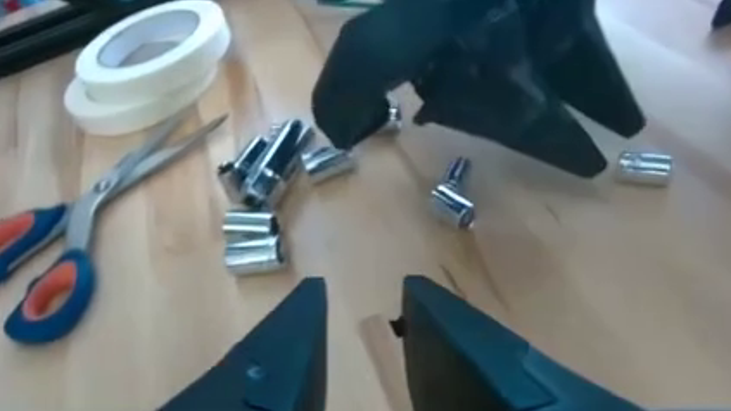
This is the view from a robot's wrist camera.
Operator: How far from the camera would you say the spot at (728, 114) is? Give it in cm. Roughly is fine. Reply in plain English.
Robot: I'd estimate 28 cm.
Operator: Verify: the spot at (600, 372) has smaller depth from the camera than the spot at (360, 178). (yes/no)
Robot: Yes
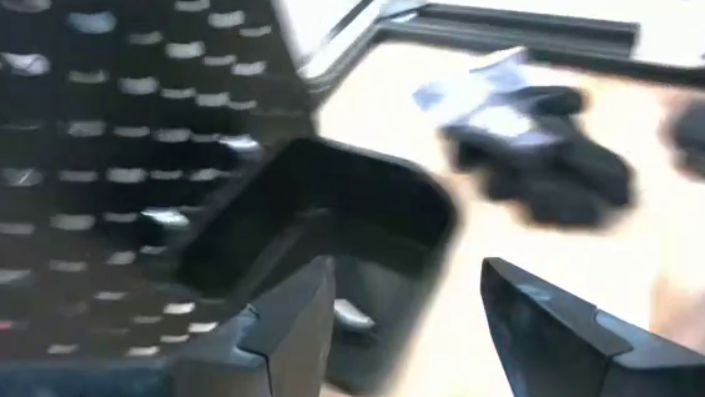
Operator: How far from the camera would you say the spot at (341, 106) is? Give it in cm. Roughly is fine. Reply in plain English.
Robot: I'd estimate 42 cm.
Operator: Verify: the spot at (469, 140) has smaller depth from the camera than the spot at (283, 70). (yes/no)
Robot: No
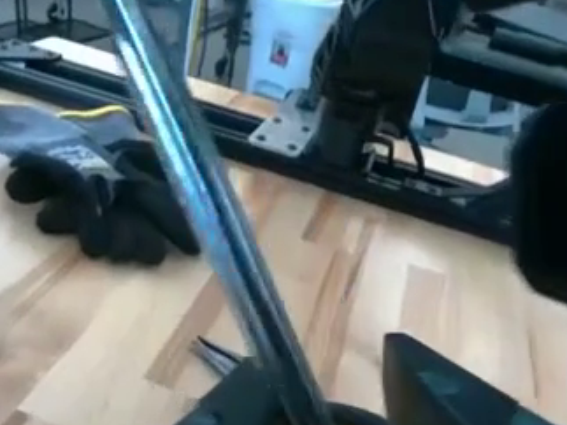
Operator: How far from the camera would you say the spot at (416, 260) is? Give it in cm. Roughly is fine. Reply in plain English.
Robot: I'd estimate 46 cm.
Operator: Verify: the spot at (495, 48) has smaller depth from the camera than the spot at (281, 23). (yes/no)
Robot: Yes
